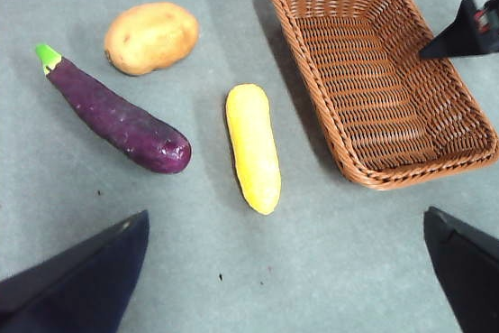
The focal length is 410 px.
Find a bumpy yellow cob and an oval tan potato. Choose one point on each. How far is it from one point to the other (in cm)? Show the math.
Bumpy yellow cob: at (253, 147), depth ≈ 37.4 cm
Oval tan potato: at (150, 37), depth ≈ 38.7 cm
Gap in the image plane ≈ 14.2 cm
Depth gap = 38.7 - 37.4 = 1.3 cm
Distance = √(gap in the image plane² + depth gap²) = √(14.2² + 1.3²) = 14.3 cm
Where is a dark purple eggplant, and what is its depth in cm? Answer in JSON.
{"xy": [114, 114], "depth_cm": 35.1}
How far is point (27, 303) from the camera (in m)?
0.08
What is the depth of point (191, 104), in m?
0.42
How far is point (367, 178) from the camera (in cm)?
36.1
